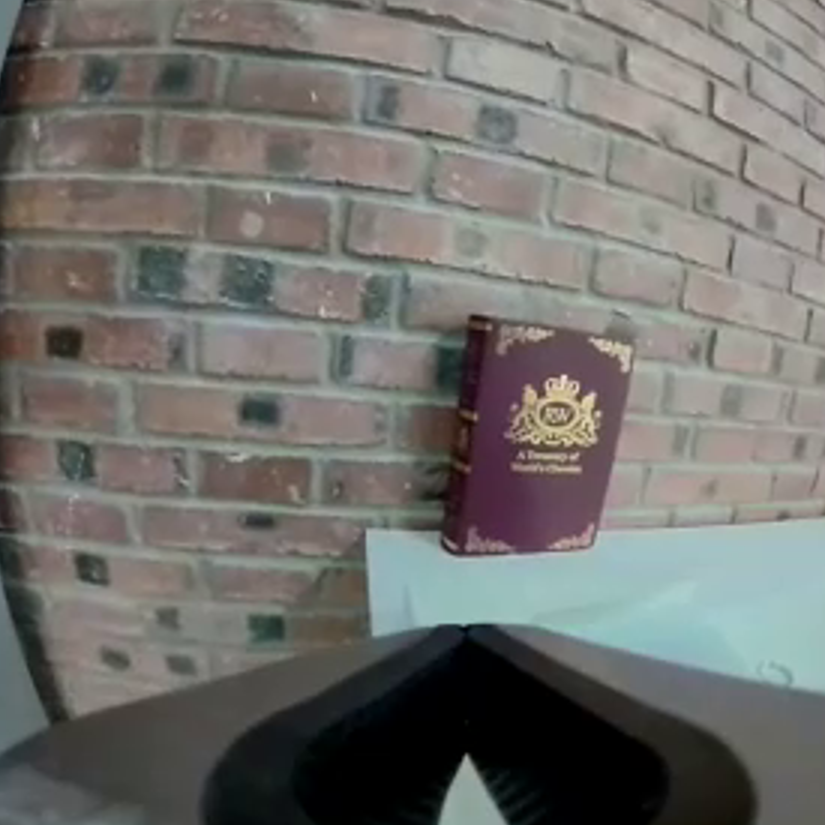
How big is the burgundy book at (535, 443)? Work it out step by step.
True span ≈ 21.1 cm
Edges: (520, 550), (552, 328)
Apparent span = √((552 - 520)² + (550 - 328)²) = 224 px
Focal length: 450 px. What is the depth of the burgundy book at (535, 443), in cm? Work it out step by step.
Distance = focal length · true span / apparent span = 450 · 21.1 / 224 = 42.4 cm
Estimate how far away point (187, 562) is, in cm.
39.5
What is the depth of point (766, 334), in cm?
50.8
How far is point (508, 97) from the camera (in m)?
0.379
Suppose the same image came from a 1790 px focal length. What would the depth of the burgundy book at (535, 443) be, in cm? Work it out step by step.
Distance = focal length · true span / apparent span = 1790 · 21.1 / 224 = 168.6 cm
